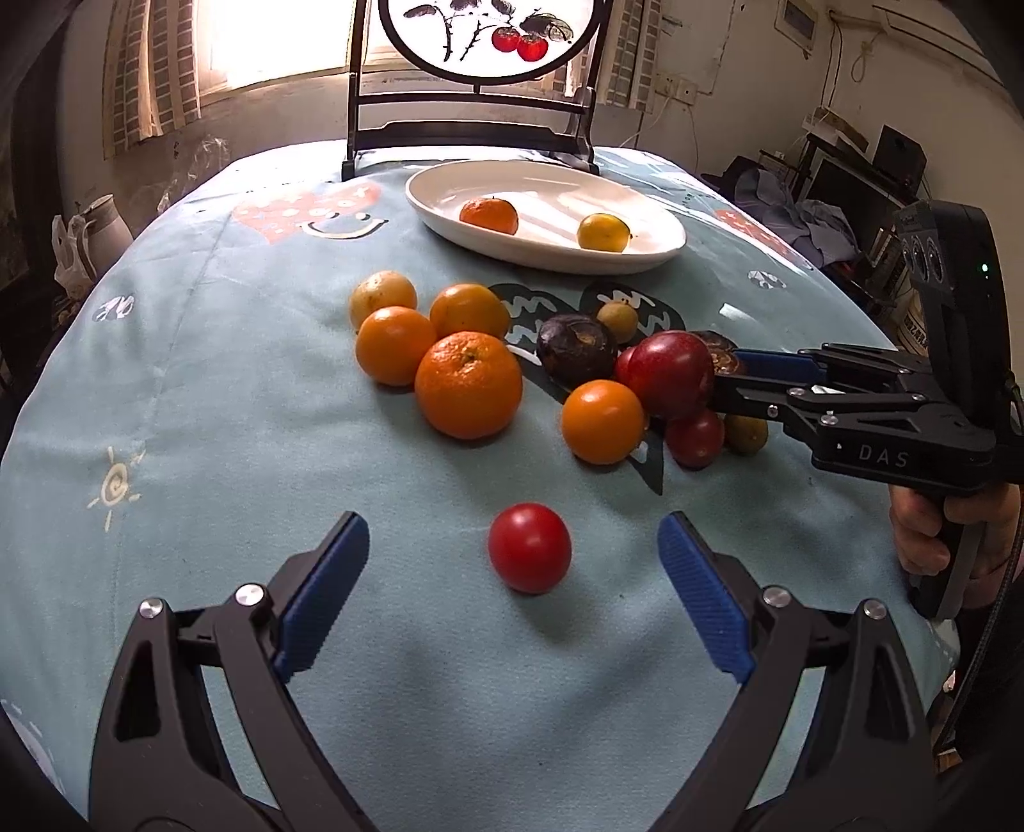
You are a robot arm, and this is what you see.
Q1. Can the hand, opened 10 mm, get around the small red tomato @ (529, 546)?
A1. no

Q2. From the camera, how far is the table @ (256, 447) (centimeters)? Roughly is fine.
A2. 15

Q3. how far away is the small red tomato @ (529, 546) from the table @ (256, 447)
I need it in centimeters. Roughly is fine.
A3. 13

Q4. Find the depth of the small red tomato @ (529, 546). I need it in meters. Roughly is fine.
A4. 0.12

